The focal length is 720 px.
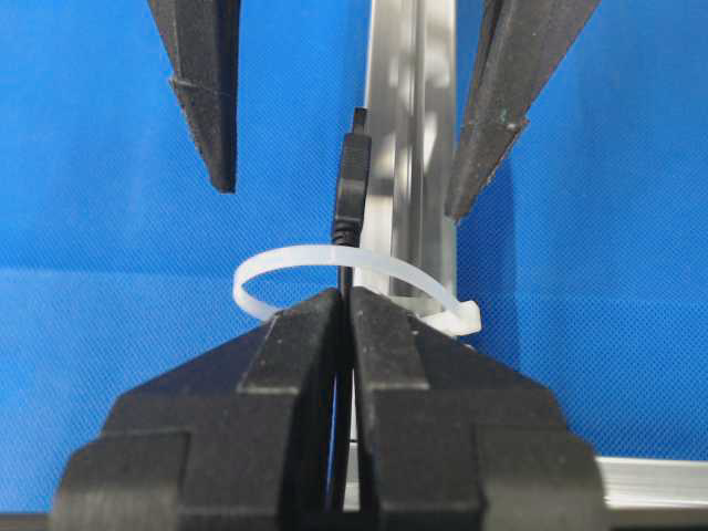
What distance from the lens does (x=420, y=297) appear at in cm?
20.1

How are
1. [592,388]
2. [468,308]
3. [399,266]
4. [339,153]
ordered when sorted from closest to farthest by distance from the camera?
[399,266], [468,308], [592,388], [339,153]

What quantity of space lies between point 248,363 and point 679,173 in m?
0.201

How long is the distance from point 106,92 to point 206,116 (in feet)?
0.527

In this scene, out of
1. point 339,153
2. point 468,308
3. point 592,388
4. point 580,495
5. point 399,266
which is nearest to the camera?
point 580,495

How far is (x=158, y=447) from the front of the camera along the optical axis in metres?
0.074

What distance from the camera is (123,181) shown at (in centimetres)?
25.5

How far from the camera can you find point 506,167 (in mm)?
252

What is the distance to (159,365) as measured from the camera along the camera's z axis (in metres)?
0.223

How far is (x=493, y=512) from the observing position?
0.067 meters

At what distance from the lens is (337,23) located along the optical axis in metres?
0.281

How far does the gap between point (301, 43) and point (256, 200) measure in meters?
0.072

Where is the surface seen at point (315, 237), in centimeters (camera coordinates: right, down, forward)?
(-1.1, -1.3, 24.1)

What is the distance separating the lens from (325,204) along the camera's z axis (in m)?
0.247

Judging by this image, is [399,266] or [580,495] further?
[399,266]

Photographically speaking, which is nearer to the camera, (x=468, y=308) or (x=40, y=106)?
(x=468, y=308)

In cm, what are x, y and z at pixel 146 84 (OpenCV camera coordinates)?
(-7.7, -7.3, 27.4)

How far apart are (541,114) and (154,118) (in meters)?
0.142

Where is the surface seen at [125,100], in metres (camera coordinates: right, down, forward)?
(-0.084, -0.066, 0.271)

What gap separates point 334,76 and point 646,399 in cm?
15.7

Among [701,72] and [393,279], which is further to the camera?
[701,72]

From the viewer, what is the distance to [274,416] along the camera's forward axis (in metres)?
0.079

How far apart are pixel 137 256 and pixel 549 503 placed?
0.649ft
